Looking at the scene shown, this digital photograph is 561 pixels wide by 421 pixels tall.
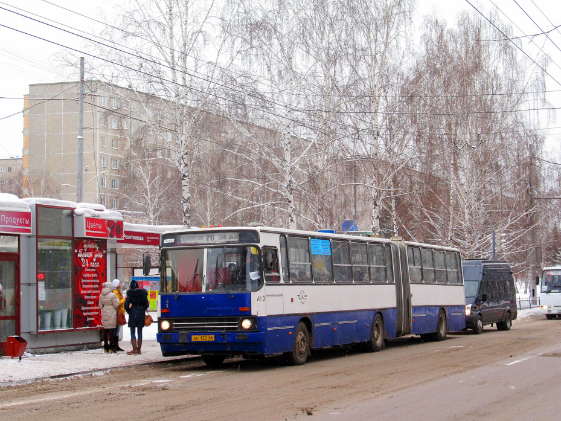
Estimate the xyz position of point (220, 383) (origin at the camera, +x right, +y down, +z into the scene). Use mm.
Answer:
(-991, 2864, 12306)

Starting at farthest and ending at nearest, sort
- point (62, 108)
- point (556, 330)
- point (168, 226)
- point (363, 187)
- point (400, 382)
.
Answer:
1. point (62, 108)
2. point (363, 187)
3. point (556, 330)
4. point (168, 226)
5. point (400, 382)

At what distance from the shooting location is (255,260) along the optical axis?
1416 centimetres

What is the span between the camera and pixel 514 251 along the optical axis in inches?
1535

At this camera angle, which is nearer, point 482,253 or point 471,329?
point 471,329

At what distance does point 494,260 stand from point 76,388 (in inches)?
809

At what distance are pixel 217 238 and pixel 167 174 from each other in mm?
35703

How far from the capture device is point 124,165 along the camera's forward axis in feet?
131

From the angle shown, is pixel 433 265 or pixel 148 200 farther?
pixel 148 200

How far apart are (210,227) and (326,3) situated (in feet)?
57.5

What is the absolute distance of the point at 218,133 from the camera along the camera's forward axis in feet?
91.1

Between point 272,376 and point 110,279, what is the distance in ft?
23.2

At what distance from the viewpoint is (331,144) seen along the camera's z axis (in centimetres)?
2928

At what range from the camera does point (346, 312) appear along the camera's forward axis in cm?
1714

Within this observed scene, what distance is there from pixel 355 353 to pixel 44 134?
62.8 metres

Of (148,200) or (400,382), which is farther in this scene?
(148,200)

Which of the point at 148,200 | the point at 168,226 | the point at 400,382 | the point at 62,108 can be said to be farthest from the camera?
the point at 62,108

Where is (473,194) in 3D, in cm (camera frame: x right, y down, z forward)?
(959, -81, 3686)

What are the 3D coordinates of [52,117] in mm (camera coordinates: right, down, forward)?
(-22737, -9264, 73985)

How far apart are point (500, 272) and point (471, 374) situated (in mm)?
16928

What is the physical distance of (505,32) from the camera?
3924cm

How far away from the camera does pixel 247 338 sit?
13905 millimetres

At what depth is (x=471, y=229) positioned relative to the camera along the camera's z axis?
3761 centimetres
